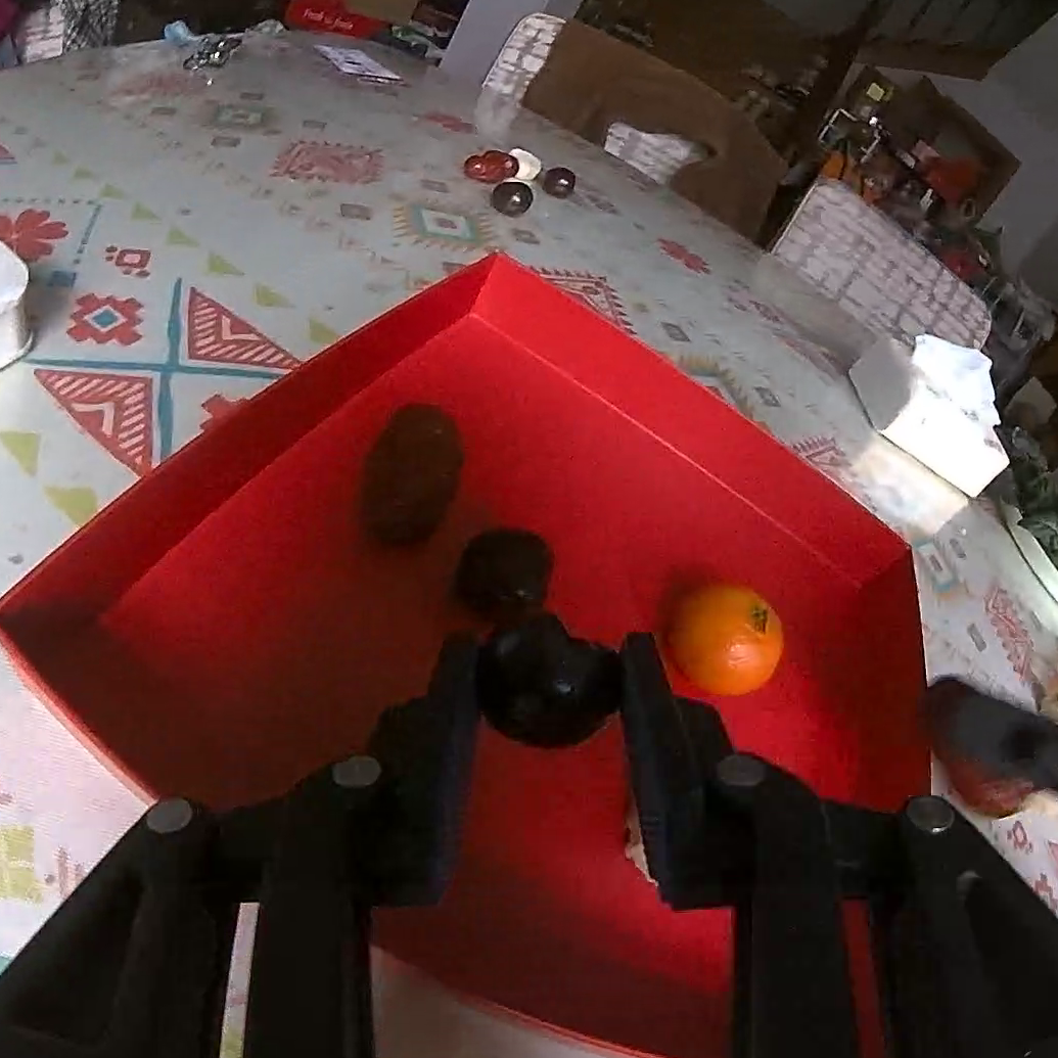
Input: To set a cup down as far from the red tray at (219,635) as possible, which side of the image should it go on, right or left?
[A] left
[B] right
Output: B
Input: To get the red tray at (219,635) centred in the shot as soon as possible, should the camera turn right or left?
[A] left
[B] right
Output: A
